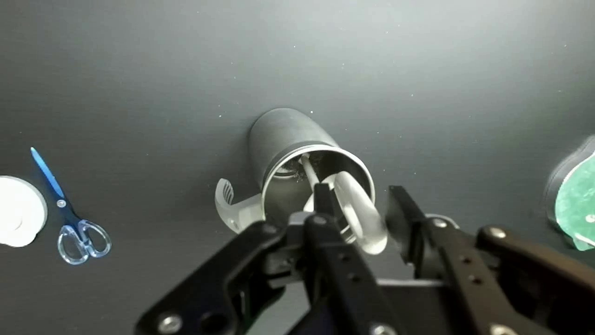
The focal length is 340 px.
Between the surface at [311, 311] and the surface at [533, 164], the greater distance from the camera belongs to the surface at [533, 164].
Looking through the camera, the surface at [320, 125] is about 472 mm away.
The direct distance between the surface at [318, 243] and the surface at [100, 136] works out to 418 mm.
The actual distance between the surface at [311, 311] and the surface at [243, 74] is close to 392 mm.
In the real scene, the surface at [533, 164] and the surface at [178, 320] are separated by 614 mm, point to point.
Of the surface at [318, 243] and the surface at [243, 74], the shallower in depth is the surface at [318, 243].
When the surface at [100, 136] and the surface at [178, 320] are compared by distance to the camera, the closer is the surface at [178, 320].
